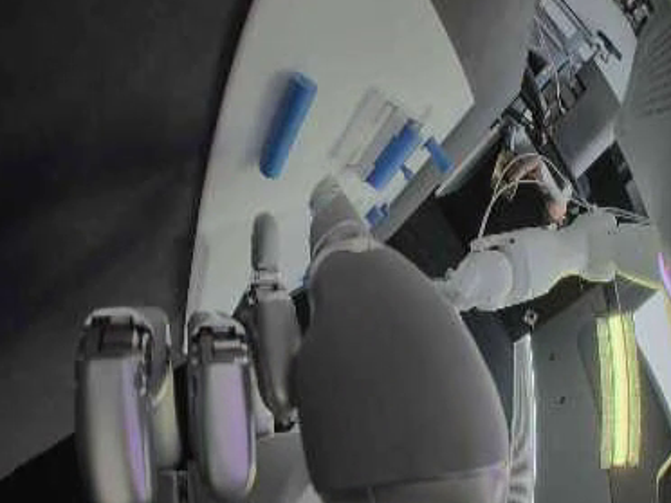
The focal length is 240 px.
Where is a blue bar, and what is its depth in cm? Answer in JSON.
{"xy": [289, 121], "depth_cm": 10.9}
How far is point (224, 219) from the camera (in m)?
0.158
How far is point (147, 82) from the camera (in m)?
0.067
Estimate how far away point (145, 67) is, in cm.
6.2
